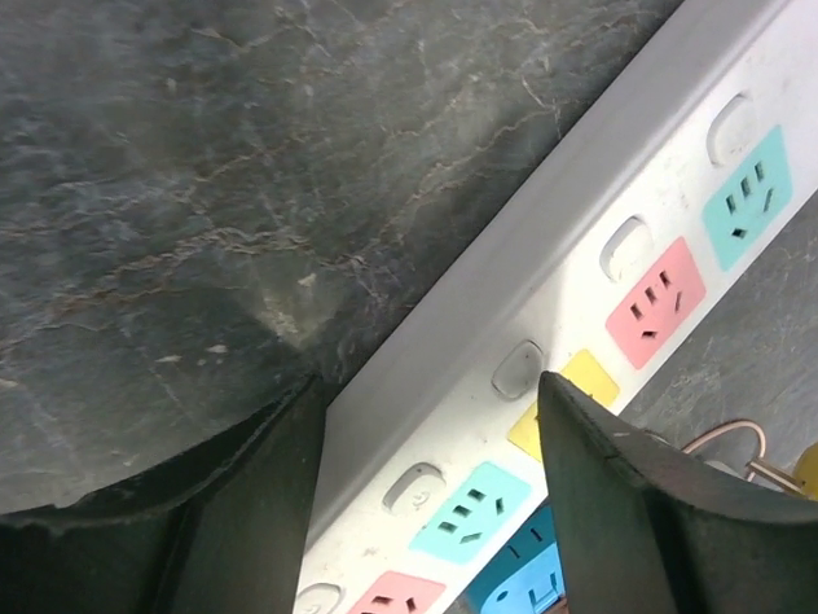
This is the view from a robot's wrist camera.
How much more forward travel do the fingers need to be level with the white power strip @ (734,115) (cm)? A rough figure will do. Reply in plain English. The along-axis distance from the fingertips to the white power strip @ (734,115) works out to 5 cm.
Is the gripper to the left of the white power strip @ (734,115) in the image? yes
